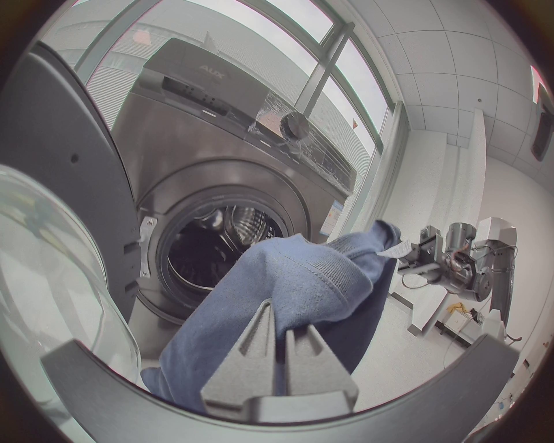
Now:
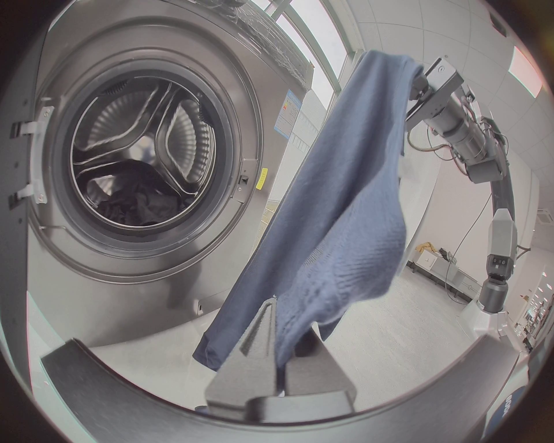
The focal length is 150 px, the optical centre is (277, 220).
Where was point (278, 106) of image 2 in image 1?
[325, 215]
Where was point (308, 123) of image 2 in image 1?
hidden
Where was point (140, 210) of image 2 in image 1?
[212, 277]
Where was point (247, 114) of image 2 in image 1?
[301, 226]
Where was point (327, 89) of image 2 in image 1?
[370, 145]
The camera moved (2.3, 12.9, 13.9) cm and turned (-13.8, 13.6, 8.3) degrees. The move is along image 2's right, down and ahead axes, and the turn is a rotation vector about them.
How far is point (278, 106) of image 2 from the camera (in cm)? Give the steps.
Same point in image 1: (325, 215)
Lens distortion: too large to triangulate
Depth by eye ≈ 29.1 cm
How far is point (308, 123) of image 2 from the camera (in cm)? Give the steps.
Same point in image 1: hidden, so can't triangulate
Depth by eye ≈ 158.2 cm
